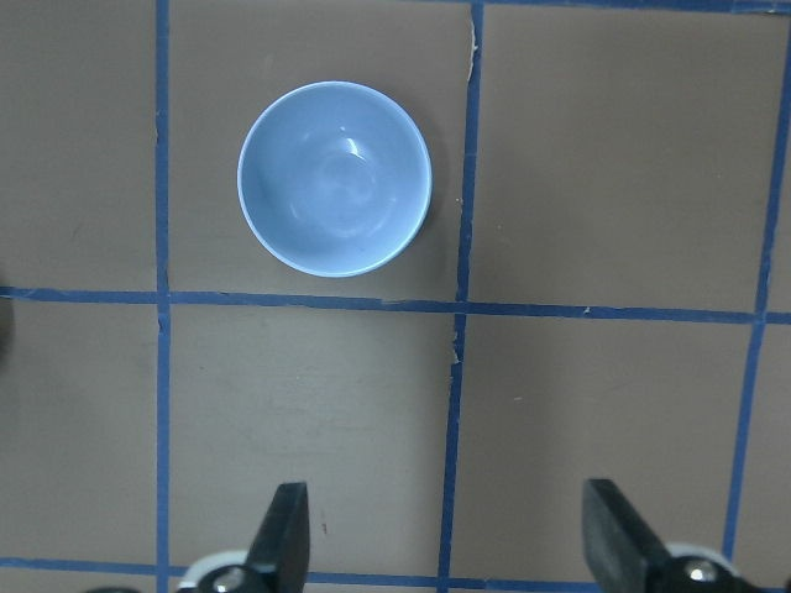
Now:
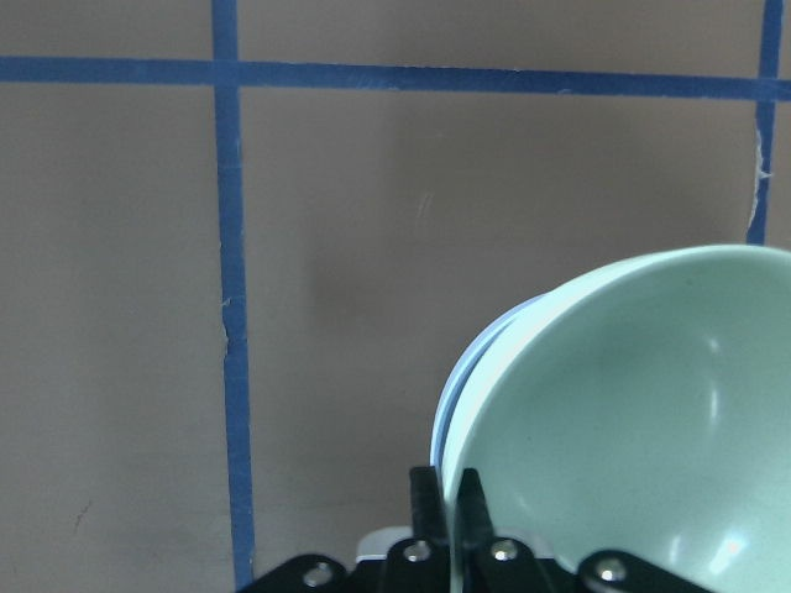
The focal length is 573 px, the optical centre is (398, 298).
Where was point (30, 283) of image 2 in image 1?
[59, 96]
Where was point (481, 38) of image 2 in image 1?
out of view
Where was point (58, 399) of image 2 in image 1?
[68, 161]
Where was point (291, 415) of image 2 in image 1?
[190, 180]
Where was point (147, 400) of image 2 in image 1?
[114, 165]
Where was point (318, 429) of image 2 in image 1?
[205, 189]
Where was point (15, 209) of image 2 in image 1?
[54, 56]
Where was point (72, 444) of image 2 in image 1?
[73, 187]
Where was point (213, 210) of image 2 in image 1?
[153, 60]
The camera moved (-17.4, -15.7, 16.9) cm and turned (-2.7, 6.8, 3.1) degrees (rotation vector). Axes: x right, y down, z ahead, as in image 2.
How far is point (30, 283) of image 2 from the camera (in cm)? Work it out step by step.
Same point in image 1: (59, 96)
Lens distortion: small
With the camera's turn undone = (59, 96) rotated by (2.7, -6.8, -3.1) degrees = (-61, 69)
Disparity in y = 69 − 283 = -214 px
Pixels from centre = 69 − 298 = -229 px
Depth = (focal length × move down − pixels from centre × move ahead) ÷ disparity = (573 × (-15.7) − (-229) × 16.9) ÷ (-214) = (-8996.1 − (-3870.1)) ÷ (-214) = -5126 ÷ (-214) = 24.0 cm
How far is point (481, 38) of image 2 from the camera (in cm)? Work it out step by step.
Same point in image 1: out of view, so can't triangulate
Depth ≈ 24.2 cm
